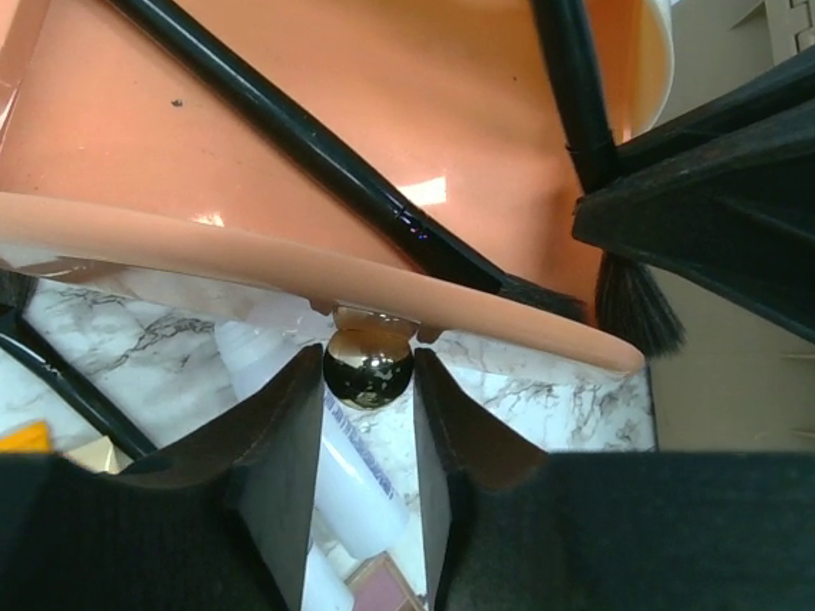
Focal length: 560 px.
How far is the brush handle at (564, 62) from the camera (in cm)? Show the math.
True size: about 1.1 cm
Edges: (547, 67), (595, 56)
Apparent size = sqrt((595 - 547)^2 + (67 - 56)^2) = 49 px
Distance from the camera = focal length * true size / apparent size = 560 * 1.1 / 49 = 12.6 cm
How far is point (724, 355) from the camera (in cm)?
44.7
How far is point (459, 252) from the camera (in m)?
0.182
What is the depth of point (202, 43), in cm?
14.6
